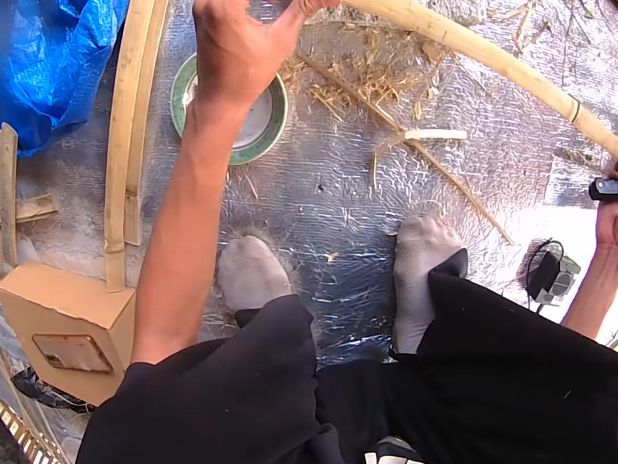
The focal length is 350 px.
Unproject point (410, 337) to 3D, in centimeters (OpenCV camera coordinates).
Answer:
(13.4, 14.0, 43.2)

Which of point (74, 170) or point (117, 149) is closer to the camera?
point (117, 149)

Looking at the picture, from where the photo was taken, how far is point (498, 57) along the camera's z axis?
0.826ft

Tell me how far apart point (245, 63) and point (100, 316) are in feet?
1.32

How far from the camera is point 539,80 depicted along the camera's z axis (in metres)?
0.26

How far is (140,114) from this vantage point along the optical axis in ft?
1.20

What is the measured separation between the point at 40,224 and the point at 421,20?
0.61m

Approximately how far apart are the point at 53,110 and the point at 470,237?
1.686 ft

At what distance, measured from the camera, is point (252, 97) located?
0.25 meters

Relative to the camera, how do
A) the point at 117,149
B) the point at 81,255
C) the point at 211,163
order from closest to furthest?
the point at 211,163 → the point at 117,149 → the point at 81,255

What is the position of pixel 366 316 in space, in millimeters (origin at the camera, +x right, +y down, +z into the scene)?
(87, 127, 507)

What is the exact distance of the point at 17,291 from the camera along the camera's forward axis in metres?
0.41

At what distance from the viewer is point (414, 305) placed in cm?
42.9

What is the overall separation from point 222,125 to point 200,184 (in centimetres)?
5.3

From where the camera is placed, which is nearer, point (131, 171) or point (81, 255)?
point (131, 171)

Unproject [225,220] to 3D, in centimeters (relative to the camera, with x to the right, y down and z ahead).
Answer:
(-10.6, -1.4, 43.6)

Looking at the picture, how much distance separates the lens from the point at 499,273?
0.46 metres

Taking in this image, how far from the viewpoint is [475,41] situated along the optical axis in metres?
0.25

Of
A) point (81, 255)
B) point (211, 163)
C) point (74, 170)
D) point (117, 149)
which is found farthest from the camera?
point (81, 255)

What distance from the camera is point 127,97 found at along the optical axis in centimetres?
34.4

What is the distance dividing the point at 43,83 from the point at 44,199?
0.21 metres

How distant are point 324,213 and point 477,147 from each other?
8.19 inches

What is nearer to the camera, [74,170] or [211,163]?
[211,163]
